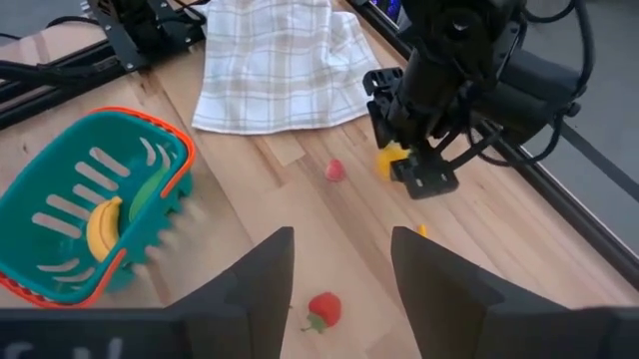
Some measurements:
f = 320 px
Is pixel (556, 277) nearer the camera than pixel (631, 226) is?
yes
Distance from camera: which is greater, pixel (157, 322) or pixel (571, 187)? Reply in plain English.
Pixel (571, 187).
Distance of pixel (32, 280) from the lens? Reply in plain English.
33.9 centimeters, roughly.
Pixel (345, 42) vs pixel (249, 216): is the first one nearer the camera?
no
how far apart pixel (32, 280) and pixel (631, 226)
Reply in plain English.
Around 185.4 centimeters.
